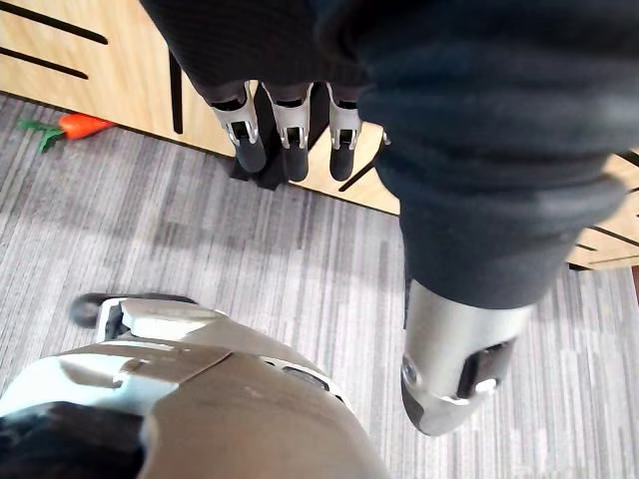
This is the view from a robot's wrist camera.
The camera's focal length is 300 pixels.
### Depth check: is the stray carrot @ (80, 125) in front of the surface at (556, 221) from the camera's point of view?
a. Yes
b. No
b

